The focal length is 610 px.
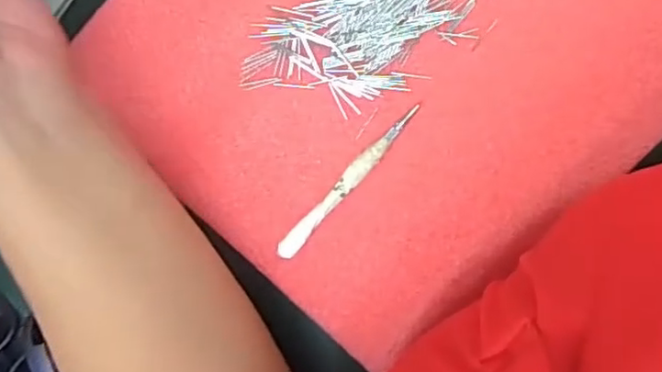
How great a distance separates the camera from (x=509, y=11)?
0.991ft

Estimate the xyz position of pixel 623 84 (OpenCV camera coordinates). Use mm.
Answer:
(154, -53, 301)

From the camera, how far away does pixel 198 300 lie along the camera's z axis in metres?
0.32

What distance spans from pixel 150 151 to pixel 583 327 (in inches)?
9.38

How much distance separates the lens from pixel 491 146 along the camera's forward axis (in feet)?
1.04

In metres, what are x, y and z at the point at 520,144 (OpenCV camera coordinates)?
(0.101, -0.022, 0.316)

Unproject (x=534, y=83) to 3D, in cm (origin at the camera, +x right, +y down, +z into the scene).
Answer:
(10.7, -5.4, 30.8)

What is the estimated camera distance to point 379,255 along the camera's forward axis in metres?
0.34

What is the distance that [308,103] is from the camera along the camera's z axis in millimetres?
334

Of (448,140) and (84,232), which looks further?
(448,140)

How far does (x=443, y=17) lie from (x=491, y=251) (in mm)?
130

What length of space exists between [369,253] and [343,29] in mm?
123

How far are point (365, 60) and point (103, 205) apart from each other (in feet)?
0.46

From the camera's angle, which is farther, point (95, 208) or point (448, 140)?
point (448, 140)

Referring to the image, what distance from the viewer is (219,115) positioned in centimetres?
34.3

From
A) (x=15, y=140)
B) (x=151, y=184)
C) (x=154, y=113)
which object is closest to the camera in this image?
(x=15, y=140)

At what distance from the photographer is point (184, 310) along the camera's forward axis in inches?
12.38

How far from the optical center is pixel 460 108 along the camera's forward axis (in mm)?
317

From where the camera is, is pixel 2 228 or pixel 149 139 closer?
pixel 2 228

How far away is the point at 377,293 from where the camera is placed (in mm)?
352

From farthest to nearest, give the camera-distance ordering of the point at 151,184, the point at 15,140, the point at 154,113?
the point at 154,113 → the point at 151,184 → the point at 15,140

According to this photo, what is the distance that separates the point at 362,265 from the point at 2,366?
213mm

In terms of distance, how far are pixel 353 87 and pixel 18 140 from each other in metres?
0.15
